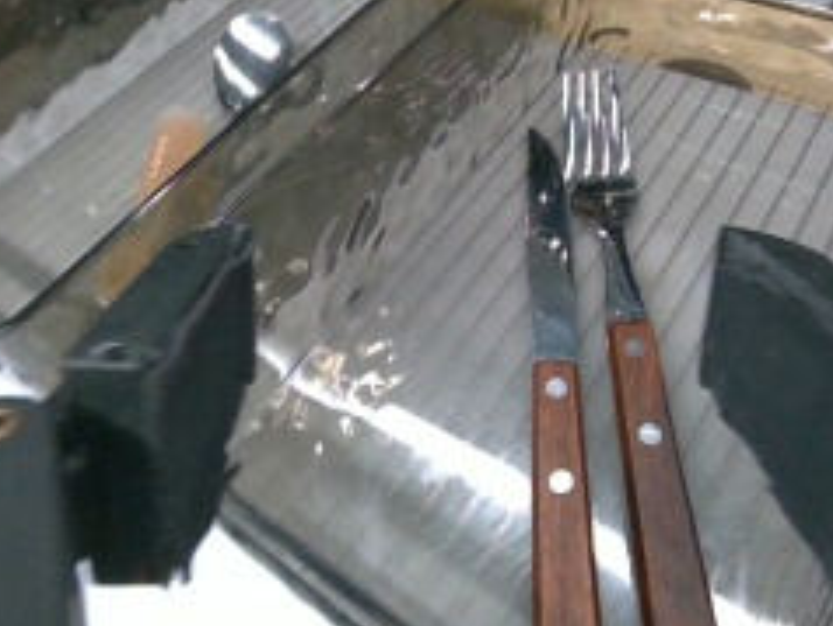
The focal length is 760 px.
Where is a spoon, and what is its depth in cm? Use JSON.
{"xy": [253, 50], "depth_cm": 31.6}
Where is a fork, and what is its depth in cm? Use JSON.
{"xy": [600, 152], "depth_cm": 27.9}
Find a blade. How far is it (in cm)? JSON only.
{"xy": [547, 218], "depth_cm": 25.7}
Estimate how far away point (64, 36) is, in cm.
33.1
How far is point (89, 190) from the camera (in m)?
0.310
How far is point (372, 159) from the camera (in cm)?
22.6
